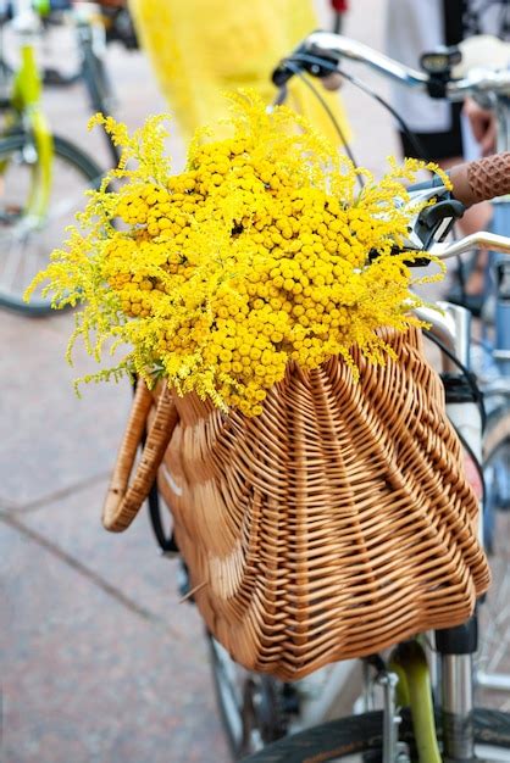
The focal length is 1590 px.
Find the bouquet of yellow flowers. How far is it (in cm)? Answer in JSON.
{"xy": [236, 257], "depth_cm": 142.6}
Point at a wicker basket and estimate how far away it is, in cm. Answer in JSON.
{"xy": [316, 512], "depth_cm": 149.1}
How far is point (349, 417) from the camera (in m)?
1.488
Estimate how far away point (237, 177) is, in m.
1.474
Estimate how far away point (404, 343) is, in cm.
152.6
